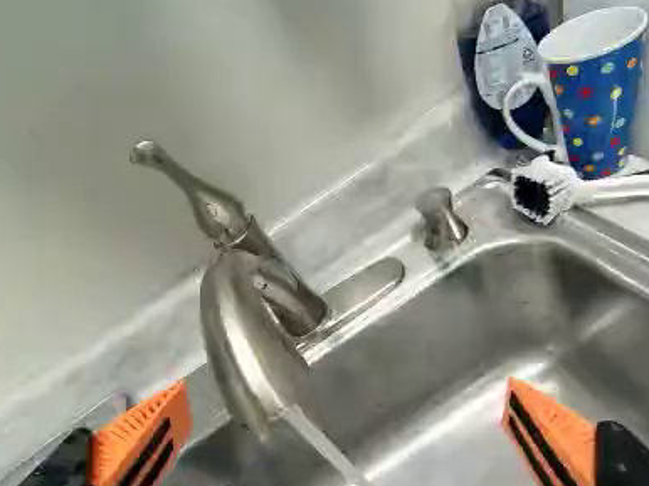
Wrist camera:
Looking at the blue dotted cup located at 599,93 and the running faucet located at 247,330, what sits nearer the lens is the running faucet.
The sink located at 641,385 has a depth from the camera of 389 millimetres.
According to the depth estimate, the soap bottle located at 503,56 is 434 millimetres from the camera.
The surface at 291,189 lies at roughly 511 millimetres from the camera.
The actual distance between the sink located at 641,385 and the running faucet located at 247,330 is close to 425 millimetres.
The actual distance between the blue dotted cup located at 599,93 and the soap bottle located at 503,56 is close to 105 millimetres.
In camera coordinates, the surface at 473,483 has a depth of 453 millimetres.
